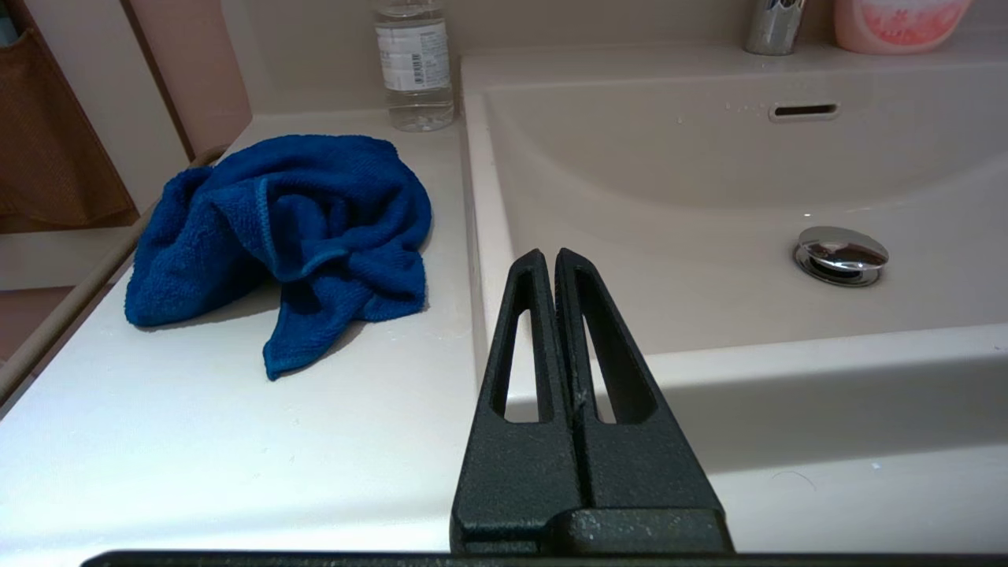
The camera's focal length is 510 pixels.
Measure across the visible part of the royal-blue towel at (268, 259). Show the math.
Actual span ≈ 17.5 cm
Endpoints: (125, 315), (428, 198)
Span in pixels = √((428 - 125)² + (315 - 198)²) = 325 px
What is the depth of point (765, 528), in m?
0.207
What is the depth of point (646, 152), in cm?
46.0
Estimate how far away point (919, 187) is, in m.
0.491
